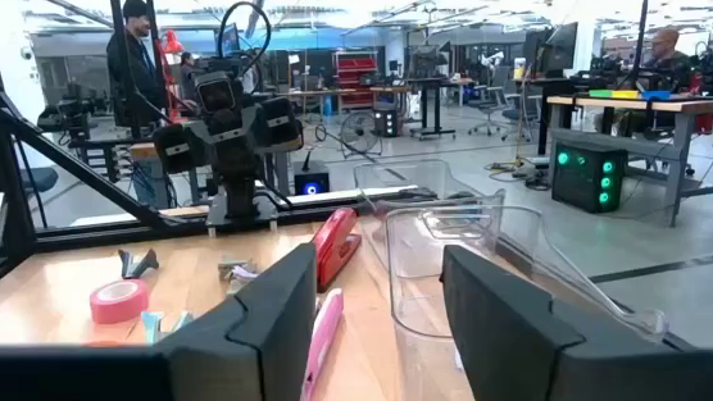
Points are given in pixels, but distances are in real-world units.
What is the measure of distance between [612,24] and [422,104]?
85.12 inches

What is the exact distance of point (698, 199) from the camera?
335.7cm

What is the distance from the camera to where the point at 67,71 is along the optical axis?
163.67 inches

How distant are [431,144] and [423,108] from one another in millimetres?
475

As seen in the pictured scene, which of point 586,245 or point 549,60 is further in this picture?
point 549,60

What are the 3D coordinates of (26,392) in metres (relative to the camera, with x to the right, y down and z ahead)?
(-0.027, 0.016, 0.033)

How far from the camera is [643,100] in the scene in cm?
279.3

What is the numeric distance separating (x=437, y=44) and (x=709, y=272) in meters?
3.986

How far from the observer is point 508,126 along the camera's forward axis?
223.98 inches

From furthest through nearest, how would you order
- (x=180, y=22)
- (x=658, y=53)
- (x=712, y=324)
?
(x=180, y=22) > (x=658, y=53) > (x=712, y=324)

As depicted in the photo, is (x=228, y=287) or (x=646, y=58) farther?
(x=646, y=58)

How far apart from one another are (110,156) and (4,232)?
1298 mm

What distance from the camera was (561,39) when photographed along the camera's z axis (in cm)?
372.1

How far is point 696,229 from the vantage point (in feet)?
9.108

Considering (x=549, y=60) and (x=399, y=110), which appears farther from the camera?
(x=399, y=110)

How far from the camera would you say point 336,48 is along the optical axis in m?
5.155

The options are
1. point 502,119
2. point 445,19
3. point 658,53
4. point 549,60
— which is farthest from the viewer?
point 502,119

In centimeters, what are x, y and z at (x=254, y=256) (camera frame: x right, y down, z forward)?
(-15.6, 8.6, 63.0)

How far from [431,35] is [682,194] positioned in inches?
134.31

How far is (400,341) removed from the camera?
41.6 centimetres

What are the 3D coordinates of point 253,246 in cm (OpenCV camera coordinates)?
(-16.6, 7.4, 66.3)

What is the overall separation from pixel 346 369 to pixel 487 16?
5.674m

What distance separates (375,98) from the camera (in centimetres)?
524.6
